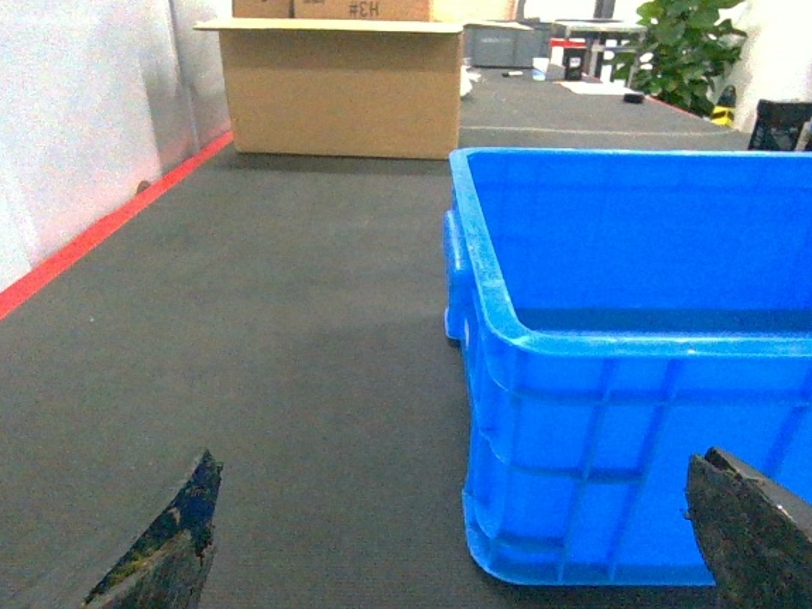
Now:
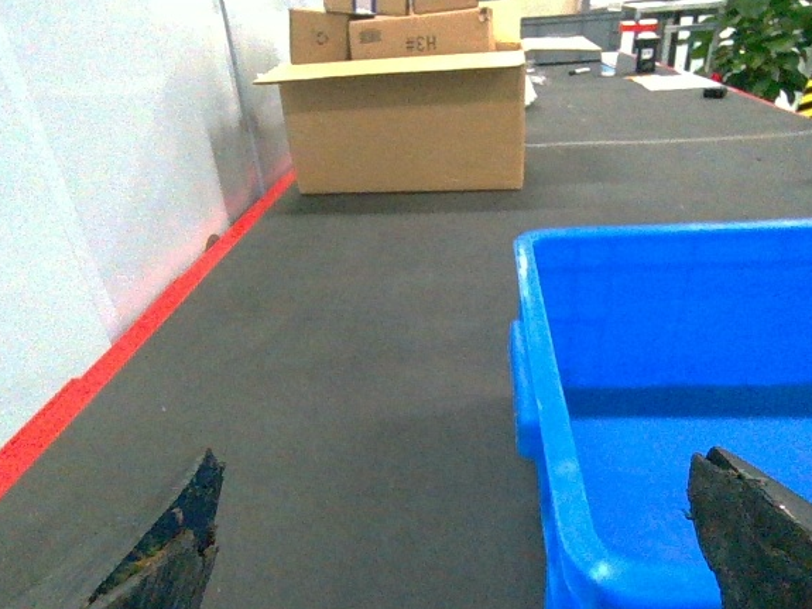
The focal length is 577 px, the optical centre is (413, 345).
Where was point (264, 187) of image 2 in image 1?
[200, 145]
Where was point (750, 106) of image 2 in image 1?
[664, 111]
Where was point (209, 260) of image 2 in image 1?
[140, 202]
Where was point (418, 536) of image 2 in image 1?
[350, 418]
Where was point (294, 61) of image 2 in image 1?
[236, 15]
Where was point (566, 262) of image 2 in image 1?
[497, 177]
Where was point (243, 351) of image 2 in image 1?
[176, 276]
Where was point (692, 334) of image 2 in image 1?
[605, 255]
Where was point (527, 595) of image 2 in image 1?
[451, 461]
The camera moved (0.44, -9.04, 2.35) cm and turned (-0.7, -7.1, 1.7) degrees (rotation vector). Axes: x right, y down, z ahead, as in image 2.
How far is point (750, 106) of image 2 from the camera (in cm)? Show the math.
In image 1: (664, 111)
Lens distortion: small
Corrected for the turn = (664, 111) rotated by (0.7, 7.1, -1.7) degrees = (748, 78)
Disparity in y = 78 - 106 = -28 px
Pixels from centre = 78 - 345 = -267 px
Depth = (focal length · move down - pixels from centre · move ahead) / disparity = (577 · (-9.04) - (-267) · 2.35) / (-28) = (-5216.08 - (-627.45)) / (-28) = -4588.63 / (-28) = 163.9 cm
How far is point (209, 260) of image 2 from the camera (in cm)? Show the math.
In image 1: (140, 202)
Lens distortion: small
Corrected for the turn = (140, 202) rotated by (0.7, 7.1, -1.7) degrees = (218, 208)
Disparity in y = 208 - 260 = -52 px
Pixels from centre = 208 - 345 = -137 px
Depth = (focal length · move down - pixels from centre · move ahead) / disparity = (577 · (-9.04) - (-137) · 2.35) / (-52) = (-5216.08 - (-321.95)) / (-52) = -4894.13 / (-52) = 94.1 cm
